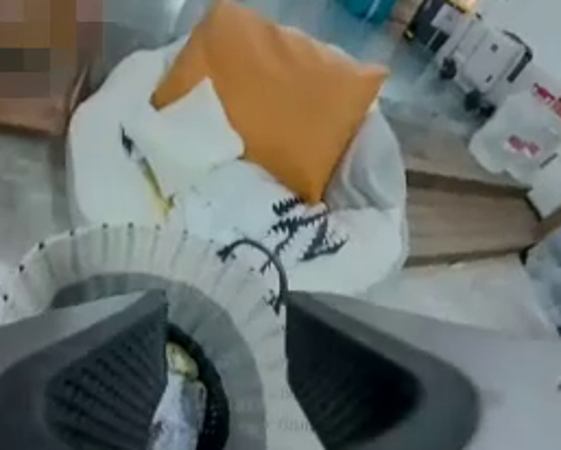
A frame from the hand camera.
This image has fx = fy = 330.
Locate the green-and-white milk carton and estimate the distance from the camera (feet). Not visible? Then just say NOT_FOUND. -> NOT_FOUND
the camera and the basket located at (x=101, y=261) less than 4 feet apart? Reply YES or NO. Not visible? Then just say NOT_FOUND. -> YES
